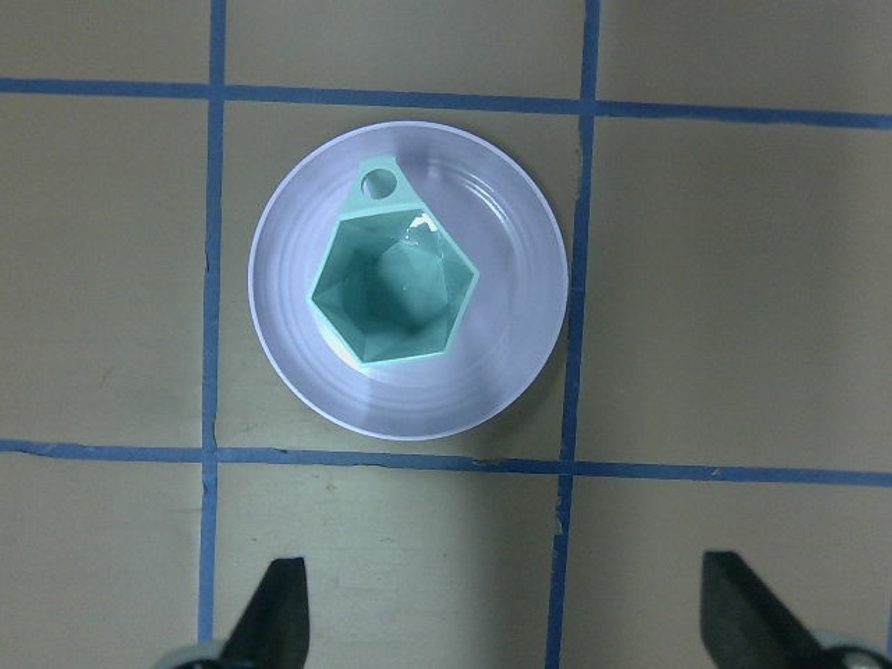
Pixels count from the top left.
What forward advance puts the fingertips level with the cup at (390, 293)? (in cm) 27.5 centimeters
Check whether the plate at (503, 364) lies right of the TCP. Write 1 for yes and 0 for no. 1
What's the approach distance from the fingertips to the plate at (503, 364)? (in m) 0.268 meters
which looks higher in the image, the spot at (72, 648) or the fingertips The fingertips
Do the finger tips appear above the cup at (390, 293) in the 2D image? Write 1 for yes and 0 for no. 0
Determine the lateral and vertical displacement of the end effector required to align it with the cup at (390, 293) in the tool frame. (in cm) Left 5.4 centimeters and up 5.6 centimeters
